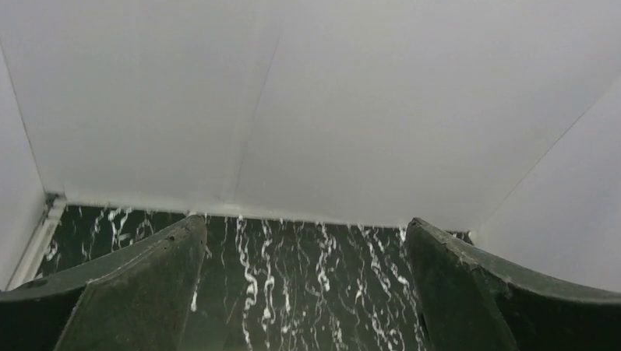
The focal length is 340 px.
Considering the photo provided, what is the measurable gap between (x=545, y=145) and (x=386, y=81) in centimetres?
53.1

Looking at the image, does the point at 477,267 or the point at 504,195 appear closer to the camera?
the point at 477,267

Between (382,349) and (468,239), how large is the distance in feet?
1.775

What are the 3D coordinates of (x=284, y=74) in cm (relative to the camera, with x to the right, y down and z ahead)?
(-5.0, -19.3, 64.5)

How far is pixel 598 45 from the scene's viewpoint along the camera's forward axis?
710 mm

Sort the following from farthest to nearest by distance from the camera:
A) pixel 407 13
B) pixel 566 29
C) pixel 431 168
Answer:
pixel 431 168, pixel 566 29, pixel 407 13

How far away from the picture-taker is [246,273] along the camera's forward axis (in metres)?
0.735

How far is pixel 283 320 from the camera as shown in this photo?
68.2 centimetres

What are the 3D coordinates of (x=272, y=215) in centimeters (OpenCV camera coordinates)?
(-9.9, 10.5, 87.5)

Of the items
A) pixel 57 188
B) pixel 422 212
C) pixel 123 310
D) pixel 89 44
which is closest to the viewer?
pixel 123 310

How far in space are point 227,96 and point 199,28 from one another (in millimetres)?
132

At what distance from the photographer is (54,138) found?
2.128ft

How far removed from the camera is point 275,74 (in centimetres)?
64.2

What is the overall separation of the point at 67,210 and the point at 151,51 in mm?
402

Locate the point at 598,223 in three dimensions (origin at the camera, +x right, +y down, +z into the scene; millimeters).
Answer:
(671, 113, 774)

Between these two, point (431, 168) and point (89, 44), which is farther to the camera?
point (431, 168)

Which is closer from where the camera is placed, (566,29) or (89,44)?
(89,44)

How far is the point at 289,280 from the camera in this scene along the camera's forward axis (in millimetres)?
755

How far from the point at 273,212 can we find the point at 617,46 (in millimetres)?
858

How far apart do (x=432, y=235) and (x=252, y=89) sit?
0.588 meters

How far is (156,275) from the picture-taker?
3.96 inches

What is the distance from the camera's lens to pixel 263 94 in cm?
66.6

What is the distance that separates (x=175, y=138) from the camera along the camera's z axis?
698mm
